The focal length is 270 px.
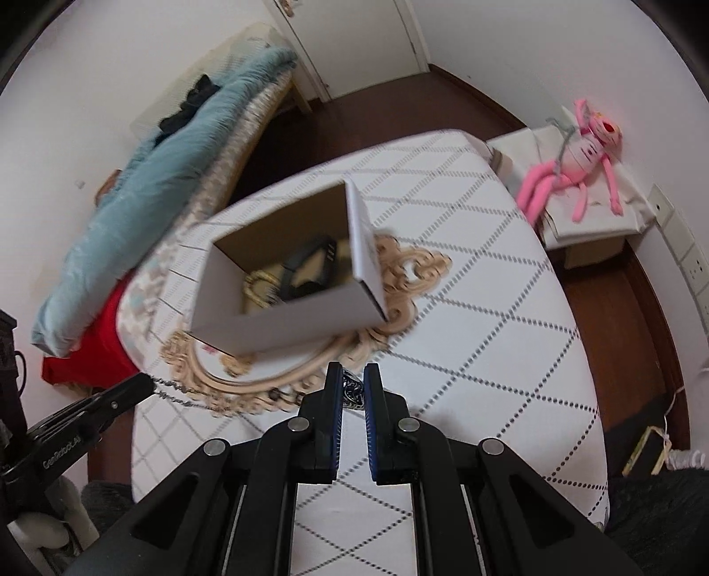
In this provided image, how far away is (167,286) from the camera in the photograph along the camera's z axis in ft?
1.388

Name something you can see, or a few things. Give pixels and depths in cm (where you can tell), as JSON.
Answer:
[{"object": "silver chain", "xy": [353, 390]}, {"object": "open box", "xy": [284, 319], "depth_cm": 21.2}]

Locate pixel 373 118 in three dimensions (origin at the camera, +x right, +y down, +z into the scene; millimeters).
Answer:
(127, -1082, 1357)

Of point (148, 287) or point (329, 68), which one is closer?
point (148, 287)

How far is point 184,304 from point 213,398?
0.183m

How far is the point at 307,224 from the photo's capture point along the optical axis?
0.279 meters

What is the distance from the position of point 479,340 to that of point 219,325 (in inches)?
8.43

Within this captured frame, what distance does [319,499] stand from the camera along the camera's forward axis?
0.178 m

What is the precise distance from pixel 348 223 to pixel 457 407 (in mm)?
207

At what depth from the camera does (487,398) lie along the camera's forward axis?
0.572 ft

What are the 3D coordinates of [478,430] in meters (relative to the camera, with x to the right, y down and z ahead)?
(0.091, 0.093, 0.166)

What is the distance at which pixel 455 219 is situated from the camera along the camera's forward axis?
0.848ft

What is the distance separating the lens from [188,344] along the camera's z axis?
1.057ft

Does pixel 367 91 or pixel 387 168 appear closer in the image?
pixel 387 168

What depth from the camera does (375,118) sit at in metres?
1.345

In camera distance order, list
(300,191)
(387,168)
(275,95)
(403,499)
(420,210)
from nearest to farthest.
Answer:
(403,499) → (420,210) → (387,168) → (300,191) → (275,95)

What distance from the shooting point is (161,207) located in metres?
0.476

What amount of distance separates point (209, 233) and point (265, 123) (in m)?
0.920
